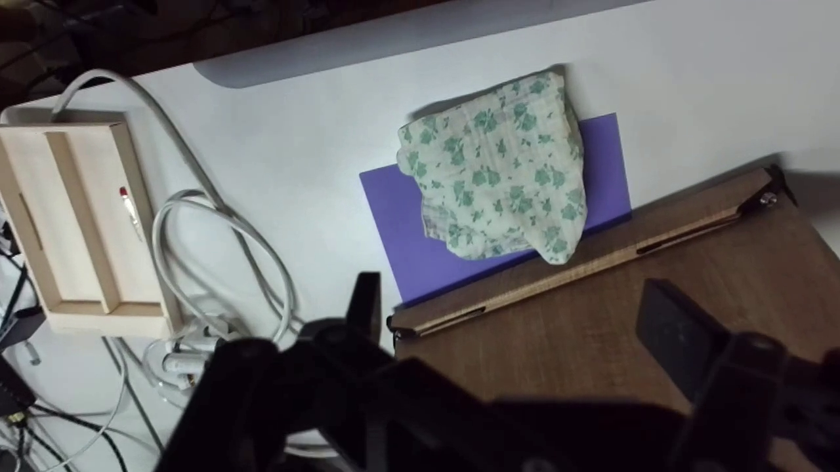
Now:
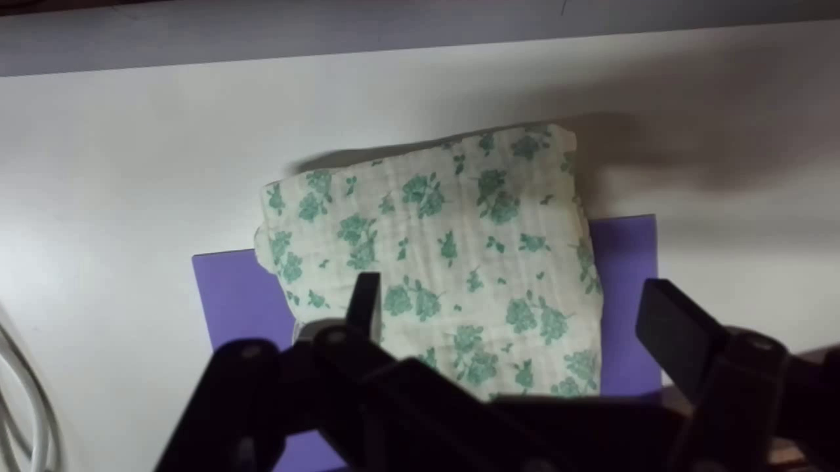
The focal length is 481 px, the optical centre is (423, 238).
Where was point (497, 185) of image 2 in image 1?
[524, 111]
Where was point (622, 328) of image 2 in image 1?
[604, 179]
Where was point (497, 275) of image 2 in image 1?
[528, 158]
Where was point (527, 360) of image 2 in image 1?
[547, 198]
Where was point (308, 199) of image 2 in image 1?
[424, 132]
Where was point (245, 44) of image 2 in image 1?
[376, 50]
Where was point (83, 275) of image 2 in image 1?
[298, 192]
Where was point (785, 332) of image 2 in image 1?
[696, 169]
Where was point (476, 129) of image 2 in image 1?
[509, 79]
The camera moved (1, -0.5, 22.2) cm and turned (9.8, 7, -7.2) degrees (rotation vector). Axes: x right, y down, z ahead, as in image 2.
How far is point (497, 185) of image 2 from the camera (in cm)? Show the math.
In image 1: (524, 111)
Lens distortion: small
Corrected for the turn = (524, 111) rotated by (-9.8, -7, 7.2) degrees = (471, 207)
Parallax in x = 471 - 497 = -26 px
Pixels from centre = 471 - 423 = 48 px
Depth = (focal length × move right - pixels from centre × move ahead) / parallax = (481 × 1 - 48 × 22.2) / (-26) = (481 - 1065.6) / (-26) = -584.6 / (-26) = 22.5 cm
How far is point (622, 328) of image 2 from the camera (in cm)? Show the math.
In image 1: (604, 179)
Lens distortion: small
Corrected for the turn = (604, 179) rotated by (-9.8, -7, 7.2) degrees = (540, 281)
Parallax in x = 540 - 622 = -82 px
Pixels from centre = 540 - 423 = 117 px
Depth = (focal length × move right - pixels from centre × move ahead) / parallax = (481 × 1 - 117 × 22.2) / (-82) = (481 - 2597.4) / (-82) = -2116.4 / (-82) = 25.8 cm
